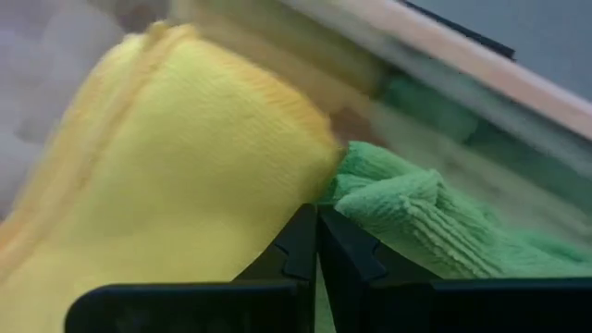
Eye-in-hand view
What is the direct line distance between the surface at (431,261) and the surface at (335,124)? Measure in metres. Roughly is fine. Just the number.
0.07
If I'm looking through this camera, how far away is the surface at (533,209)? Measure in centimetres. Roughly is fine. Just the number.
14
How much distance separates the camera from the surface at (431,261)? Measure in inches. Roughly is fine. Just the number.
4
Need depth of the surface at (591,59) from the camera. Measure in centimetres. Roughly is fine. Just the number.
13
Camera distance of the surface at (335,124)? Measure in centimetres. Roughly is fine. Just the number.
13
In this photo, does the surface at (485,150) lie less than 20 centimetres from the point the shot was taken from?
Yes.
